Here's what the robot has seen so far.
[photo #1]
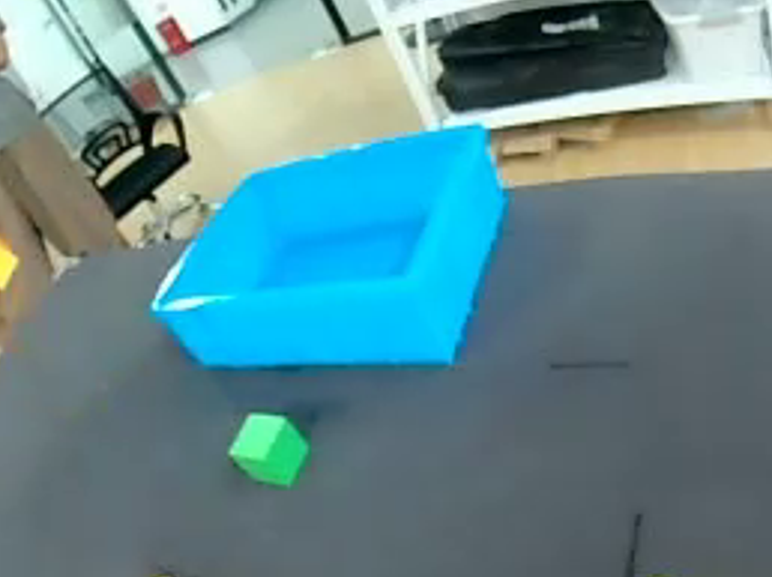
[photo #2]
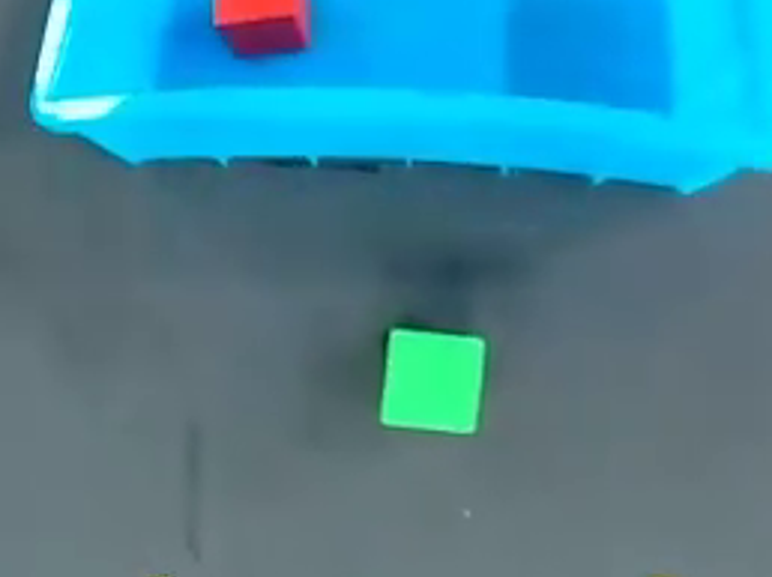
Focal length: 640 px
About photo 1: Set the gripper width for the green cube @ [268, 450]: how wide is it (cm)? 4.6
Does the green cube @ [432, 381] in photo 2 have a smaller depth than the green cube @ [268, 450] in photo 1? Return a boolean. True
